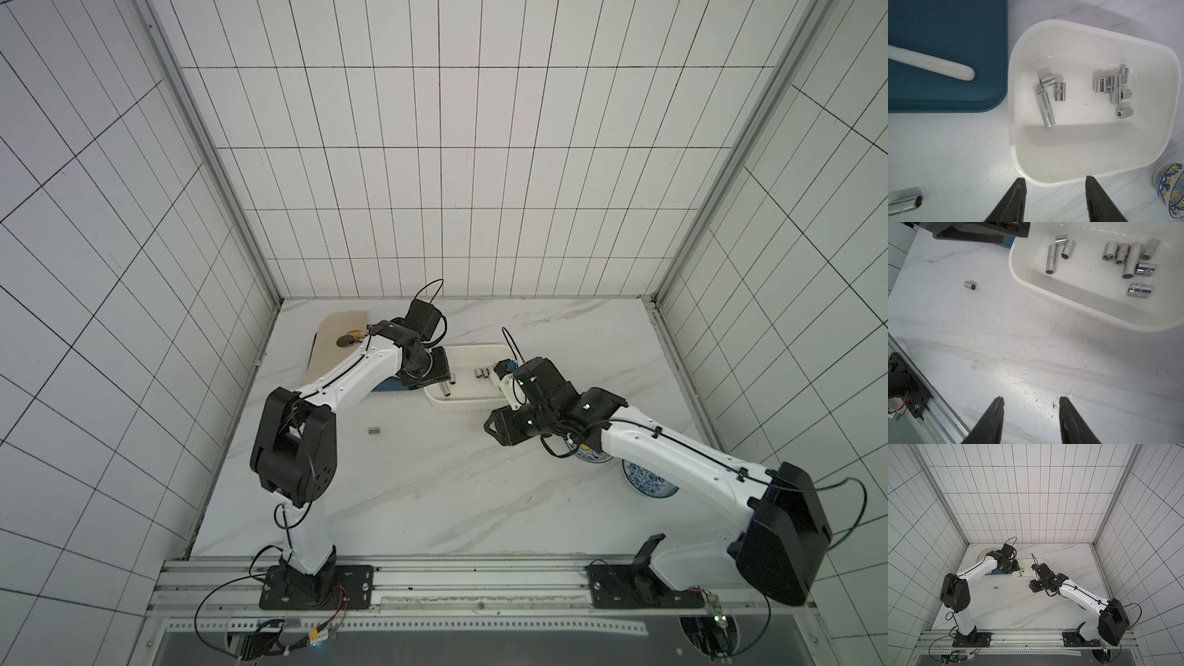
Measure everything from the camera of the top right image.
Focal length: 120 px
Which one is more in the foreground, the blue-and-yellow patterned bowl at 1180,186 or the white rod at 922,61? white rod
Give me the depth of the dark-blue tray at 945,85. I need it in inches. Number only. 6.3
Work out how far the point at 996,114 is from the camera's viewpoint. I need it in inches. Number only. 7.0
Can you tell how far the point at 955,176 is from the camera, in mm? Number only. 183
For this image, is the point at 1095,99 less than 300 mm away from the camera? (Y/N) Y
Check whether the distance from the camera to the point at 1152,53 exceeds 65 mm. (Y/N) Y
